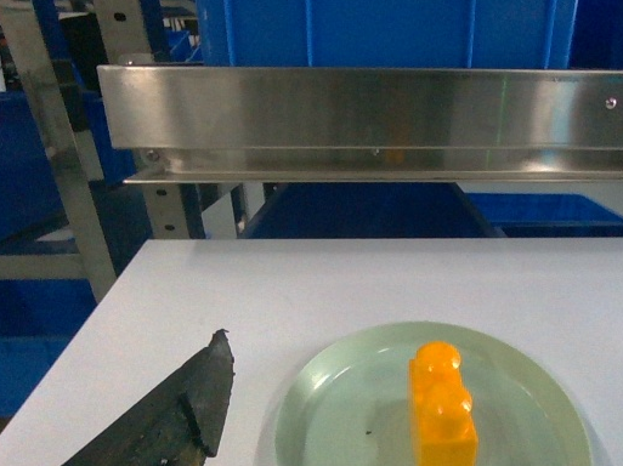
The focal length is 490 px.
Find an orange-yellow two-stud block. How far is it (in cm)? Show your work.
Location: (445, 414)
Endpoints: (410, 416), (472, 409)
Apparent size = √((472 - 410)² + (416 - 409)²) = 62 px
Actual size ≈ 3.5 cm
Distance = focal length · actual size / apparent size = 490 · 3.5 / 62 = 27.7 cm
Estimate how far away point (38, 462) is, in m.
0.290
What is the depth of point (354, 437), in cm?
30.1
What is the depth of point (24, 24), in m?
0.456
